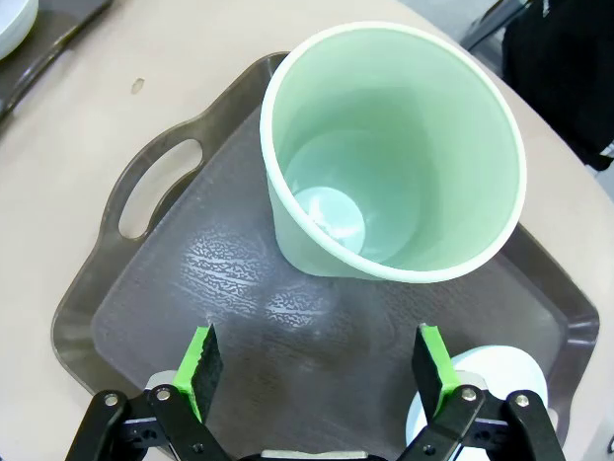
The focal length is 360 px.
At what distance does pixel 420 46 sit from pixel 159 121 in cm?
21.8

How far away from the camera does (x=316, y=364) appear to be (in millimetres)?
238

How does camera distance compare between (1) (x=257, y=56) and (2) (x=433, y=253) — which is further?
(1) (x=257, y=56)

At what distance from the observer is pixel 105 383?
0.206 metres

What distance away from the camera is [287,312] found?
243mm

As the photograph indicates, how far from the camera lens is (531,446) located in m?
0.066

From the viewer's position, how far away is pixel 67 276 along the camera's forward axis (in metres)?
0.231

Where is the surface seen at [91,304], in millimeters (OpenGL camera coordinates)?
(-155, -52, -221)

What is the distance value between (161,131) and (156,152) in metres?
0.045

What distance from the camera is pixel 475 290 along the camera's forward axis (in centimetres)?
26.3

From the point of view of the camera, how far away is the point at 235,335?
236 mm

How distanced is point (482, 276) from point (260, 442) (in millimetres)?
214

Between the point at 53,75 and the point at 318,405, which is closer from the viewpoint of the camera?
the point at 318,405

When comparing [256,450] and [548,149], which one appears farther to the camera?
[548,149]

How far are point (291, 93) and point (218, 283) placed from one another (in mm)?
158

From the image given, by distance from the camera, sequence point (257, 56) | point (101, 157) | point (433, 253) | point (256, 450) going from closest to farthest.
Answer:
point (433, 253) < point (256, 450) < point (101, 157) < point (257, 56)

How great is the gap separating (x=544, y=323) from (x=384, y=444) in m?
0.178

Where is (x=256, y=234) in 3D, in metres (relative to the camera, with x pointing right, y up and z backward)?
(-0.036, -0.003, -0.249)

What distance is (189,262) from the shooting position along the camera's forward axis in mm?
240

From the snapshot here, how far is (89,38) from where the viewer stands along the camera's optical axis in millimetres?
269

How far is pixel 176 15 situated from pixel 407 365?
365 millimetres

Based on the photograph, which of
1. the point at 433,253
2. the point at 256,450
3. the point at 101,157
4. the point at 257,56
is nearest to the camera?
the point at 433,253

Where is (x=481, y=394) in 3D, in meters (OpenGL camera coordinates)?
(0.051, -0.048, -0.089)
